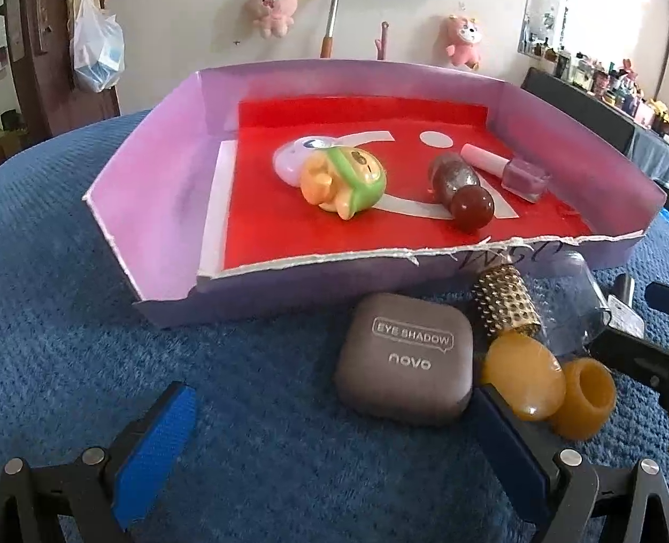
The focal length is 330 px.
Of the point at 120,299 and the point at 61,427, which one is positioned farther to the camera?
the point at 120,299

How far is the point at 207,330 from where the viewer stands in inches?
5.15

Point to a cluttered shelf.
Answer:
(601, 79)

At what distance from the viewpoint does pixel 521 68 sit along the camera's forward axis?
46.19 inches

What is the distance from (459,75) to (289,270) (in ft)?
0.983

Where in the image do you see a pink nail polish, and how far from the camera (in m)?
(515,170), 0.217 m

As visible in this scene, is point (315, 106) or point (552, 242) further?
point (315, 106)

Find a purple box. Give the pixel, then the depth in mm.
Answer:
(157, 202), 146 mm

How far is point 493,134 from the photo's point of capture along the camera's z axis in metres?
0.305

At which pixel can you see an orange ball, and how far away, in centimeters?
(523, 371), 10.4 centimeters

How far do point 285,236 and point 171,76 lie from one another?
4.359 ft

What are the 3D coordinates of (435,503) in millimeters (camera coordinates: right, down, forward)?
(34, 76, 86)

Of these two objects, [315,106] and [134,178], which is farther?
[315,106]

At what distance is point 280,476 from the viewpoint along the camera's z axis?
9.2cm

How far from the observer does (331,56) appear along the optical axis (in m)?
1.101

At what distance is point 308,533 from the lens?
79 mm

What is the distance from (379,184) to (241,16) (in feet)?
4.086

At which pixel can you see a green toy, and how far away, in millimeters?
(344,184), 168 millimeters

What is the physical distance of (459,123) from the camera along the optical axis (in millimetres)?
310

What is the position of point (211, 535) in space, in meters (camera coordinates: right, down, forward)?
(-0.039, 0.083, 0.074)

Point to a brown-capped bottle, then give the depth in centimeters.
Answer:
(462, 194), 17.9 centimeters

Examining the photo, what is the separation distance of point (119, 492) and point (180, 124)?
0.706 ft

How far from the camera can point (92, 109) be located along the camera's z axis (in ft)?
2.382
